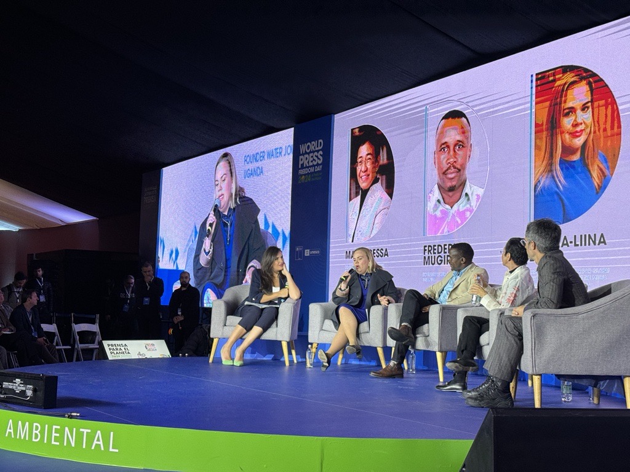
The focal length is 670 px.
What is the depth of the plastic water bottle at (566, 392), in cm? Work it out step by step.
Edges: (566, 380), (566, 402)
Real size ≈ 13.8 cm
Size in pixels = 402 - 380 = 22 px
Depth = focal length * real size / size in pixels = 670 * 13.8 / 22 = 420.3 cm
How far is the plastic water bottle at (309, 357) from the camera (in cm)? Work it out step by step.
Edges: (310, 345), (308, 367)
Real size ≈ 21.0 cm
Size in pixels = sqrt((310 - 308)^2 + (367 - 345)^2) = 22 px
Depth = focal length * real size / size in pixels = 670 * 21.0 / 22 = 639.5 cm
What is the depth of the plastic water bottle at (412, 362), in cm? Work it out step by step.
Edges: (411, 348), (411, 373)
Real size ≈ 21.7 cm
Size in pixels = 373 - 348 = 25 px
Depth = focal length * real size / size in pixels = 670 * 21.7 / 25 = 581.6 cm
